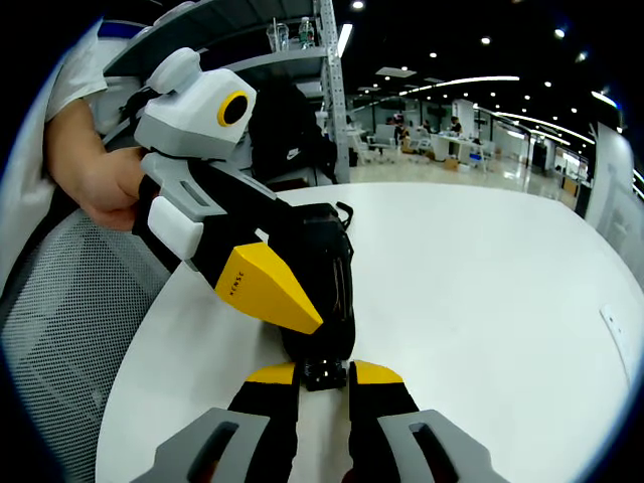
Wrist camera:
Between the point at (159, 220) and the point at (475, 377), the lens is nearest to the point at (159, 220).
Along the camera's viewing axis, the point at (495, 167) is 331.5 centimeters out.
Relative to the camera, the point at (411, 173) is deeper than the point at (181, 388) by 299.0 centimeters.
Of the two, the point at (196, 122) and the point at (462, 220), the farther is the point at (462, 220).
